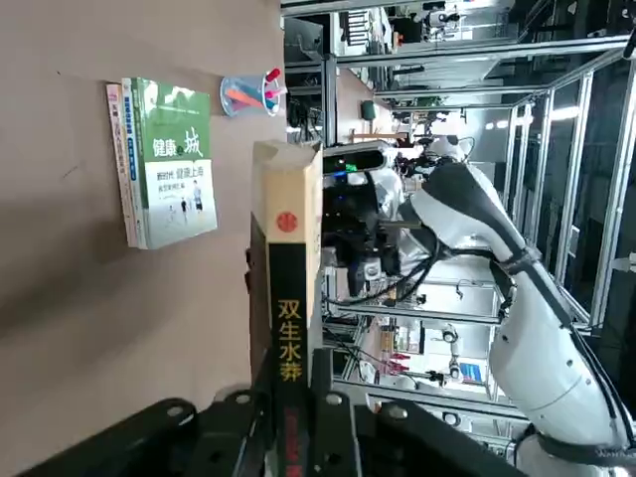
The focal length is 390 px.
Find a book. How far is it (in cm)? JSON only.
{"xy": [173, 189], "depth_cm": 59.5}
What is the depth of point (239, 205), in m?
0.901
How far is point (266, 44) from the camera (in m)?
0.996
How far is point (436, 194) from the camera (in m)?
0.447
